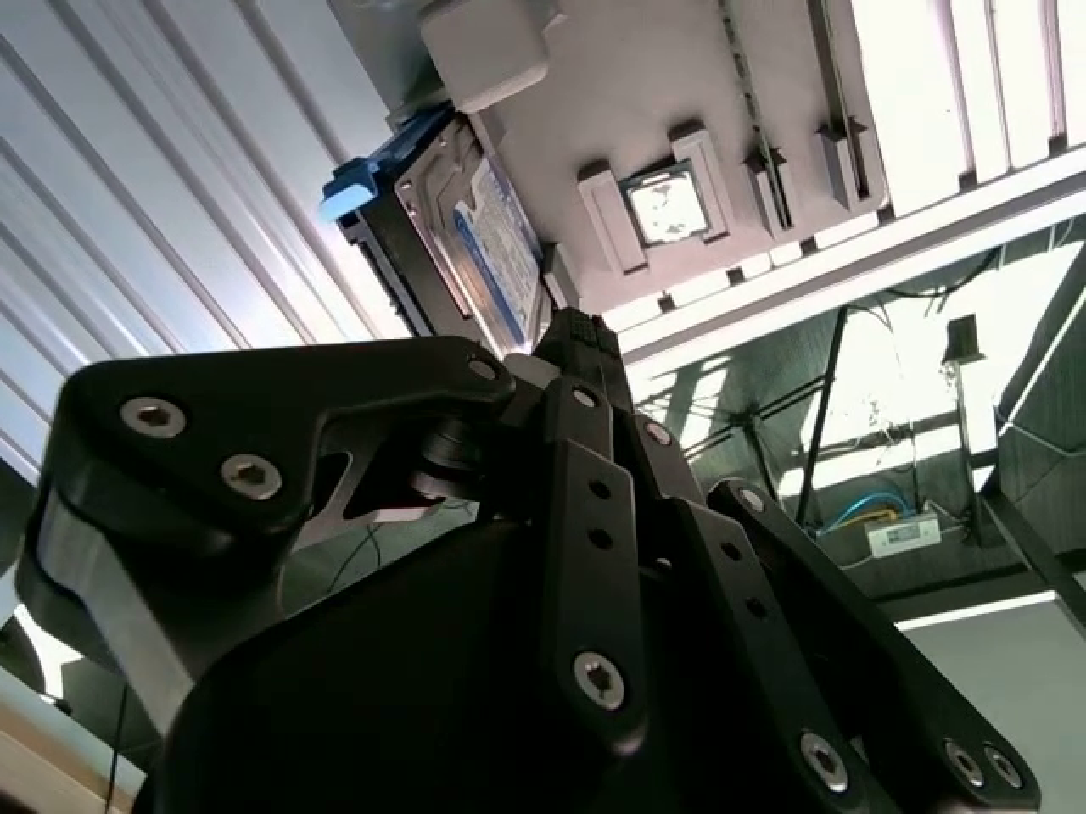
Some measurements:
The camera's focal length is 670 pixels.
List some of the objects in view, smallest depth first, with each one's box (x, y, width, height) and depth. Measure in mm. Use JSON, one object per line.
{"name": "hard drive", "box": [322, 109, 229, 247], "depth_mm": 218}
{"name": "white power adapter", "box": [865, 512, 77, 46], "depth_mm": 1575}

